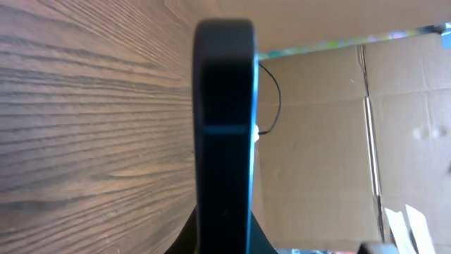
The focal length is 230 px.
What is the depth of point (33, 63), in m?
0.14
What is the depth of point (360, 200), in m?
0.88
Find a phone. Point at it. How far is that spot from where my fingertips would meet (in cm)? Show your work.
Where the fingertips would meet: pixel (223, 208), depth ≈ 9.5 cm
Phone: pixel (225, 121), depth ≈ 5.1 cm
Forward = object depth - fingertip depth = 5.1 - 9.5 = -4.4 cm
Right of the fingertips ≈ 0.1 cm
Down from the fingertips ≈ -3.5 cm
Total distance = sqrt(forward^2 + right^2 + down^2) = sqrt((-4.4)^2 + 0.1^2 + (-3.5)^2) = 5.6 cm
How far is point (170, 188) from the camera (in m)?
0.29
